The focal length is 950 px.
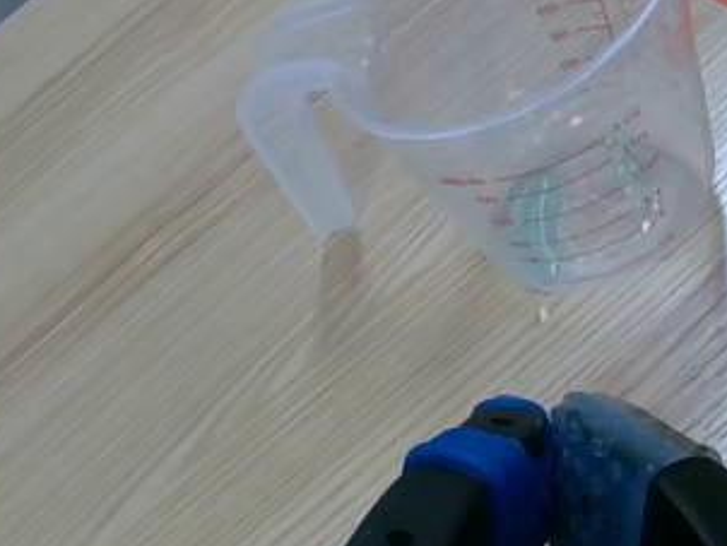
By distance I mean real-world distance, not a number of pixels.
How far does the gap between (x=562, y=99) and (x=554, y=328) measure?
0.090 meters

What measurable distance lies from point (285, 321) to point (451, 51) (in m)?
0.104

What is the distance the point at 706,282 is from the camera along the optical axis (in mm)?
263

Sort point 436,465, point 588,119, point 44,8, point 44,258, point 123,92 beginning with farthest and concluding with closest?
point 44,8 → point 123,92 → point 44,258 → point 588,119 → point 436,465

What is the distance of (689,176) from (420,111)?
8.1cm

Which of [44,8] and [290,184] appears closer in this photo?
[290,184]

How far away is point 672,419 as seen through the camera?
9.57 inches

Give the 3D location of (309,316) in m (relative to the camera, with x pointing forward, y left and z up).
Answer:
(0.321, 0.017, -0.015)

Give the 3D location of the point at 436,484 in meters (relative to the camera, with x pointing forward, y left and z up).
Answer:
(0.096, -0.008, -0.022)

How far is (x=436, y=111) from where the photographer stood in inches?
11.52

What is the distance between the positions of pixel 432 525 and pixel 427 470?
0.012 metres

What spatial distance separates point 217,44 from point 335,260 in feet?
0.494

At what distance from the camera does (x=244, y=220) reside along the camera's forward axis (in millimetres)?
362

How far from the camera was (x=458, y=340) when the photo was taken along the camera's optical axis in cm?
28.8

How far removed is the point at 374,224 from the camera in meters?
0.332

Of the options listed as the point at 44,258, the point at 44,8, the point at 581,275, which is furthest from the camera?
the point at 44,8

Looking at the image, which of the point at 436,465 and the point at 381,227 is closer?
the point at 436,465

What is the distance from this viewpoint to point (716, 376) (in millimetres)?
245

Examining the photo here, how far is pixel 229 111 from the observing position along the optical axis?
40.4 centimetres

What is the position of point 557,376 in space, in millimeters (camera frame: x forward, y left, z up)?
(266, -55, -29)

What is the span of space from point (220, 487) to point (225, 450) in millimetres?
13

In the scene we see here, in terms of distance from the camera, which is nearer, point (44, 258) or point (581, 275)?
point (581, 275)

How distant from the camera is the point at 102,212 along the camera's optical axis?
0.402m
